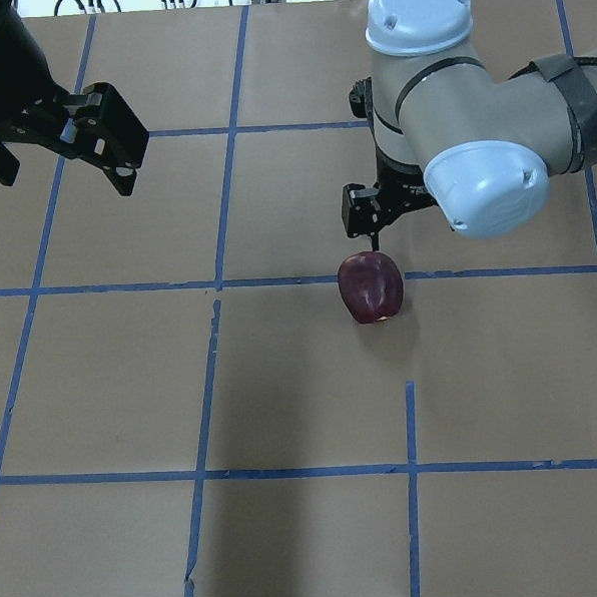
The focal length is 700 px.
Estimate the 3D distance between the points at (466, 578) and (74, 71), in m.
0.897
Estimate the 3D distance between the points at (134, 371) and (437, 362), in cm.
36.9
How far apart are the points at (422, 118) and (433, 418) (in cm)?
41.6
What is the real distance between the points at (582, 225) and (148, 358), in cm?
57.0
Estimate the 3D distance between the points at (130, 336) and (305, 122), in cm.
37.6
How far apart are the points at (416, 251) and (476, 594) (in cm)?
40.6
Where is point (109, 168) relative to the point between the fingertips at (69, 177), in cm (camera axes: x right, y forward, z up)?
4.8, -4.5, -0.1
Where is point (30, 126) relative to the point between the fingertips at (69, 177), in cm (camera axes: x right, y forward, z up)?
1.7, -8.9, 1.8
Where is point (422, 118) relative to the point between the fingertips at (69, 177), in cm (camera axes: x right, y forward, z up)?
26.4, -4.0, 3.5
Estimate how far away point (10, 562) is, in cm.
76.8
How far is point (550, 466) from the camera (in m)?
0.775
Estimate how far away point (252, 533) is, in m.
0.768
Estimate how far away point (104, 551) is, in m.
0.767
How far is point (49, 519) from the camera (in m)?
0.783
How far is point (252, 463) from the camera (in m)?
0.798
